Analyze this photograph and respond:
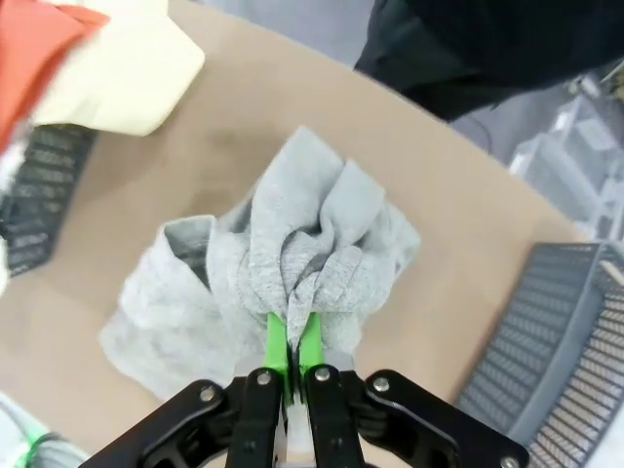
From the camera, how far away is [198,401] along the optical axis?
9.1 centimetres

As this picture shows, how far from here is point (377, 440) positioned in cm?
9.5

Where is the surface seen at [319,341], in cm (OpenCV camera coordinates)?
(0.3, 3.6, 12.5)

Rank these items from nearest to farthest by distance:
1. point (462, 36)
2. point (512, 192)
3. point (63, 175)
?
1. point (63, 175)
2. point (512, 192)
3. point (462, 36)

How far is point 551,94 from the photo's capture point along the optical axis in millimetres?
1343

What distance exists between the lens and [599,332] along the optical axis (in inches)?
16.22

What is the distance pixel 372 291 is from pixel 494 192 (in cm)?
32.8

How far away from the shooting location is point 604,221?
1461mm

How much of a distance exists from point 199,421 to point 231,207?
0.29 m

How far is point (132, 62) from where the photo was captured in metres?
0.24

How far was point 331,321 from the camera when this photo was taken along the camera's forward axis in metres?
0.15

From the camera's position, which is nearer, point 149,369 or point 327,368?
point 327,368

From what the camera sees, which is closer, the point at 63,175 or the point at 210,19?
the point at 63,175

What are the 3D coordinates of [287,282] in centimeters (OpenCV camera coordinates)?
(-1.0, 1.6, 14.0)

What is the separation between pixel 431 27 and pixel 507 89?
0.18 metres

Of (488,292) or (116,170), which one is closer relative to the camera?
(116,170)

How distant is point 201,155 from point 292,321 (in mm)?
277

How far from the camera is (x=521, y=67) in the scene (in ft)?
1.39

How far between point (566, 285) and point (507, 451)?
13.33 inches

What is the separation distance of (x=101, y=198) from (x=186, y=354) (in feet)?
0.64

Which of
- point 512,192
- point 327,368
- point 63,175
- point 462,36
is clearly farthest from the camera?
point 462,36

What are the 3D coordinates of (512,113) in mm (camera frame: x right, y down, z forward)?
(887, -569, 1323)

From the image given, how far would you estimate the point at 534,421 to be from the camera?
16.88 inches
